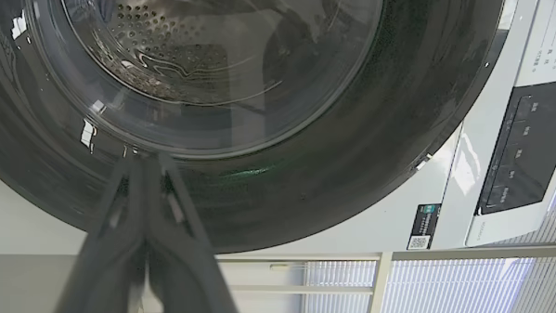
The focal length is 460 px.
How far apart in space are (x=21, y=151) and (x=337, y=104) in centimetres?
27.2

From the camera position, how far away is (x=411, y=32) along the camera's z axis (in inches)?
14.11

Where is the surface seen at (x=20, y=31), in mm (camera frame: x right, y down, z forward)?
(-205, -98, 322)

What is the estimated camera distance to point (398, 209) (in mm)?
487

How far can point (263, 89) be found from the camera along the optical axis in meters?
0.405

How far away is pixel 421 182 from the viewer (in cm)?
47.0

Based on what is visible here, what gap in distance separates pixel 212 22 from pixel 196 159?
0.122 meters

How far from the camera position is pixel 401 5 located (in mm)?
353

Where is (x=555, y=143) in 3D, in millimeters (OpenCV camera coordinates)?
(237, -15, 467)

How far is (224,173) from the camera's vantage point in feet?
1.350

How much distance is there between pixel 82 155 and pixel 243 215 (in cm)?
15.3

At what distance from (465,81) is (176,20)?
0.222 meters

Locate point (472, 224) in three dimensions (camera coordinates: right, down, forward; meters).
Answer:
(0.180, 0.061, 0.507)

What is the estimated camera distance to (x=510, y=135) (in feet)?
1.490

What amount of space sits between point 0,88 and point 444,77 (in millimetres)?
344

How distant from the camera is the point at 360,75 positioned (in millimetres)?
385

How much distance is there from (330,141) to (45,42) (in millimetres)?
256

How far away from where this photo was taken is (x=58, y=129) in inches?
14.30
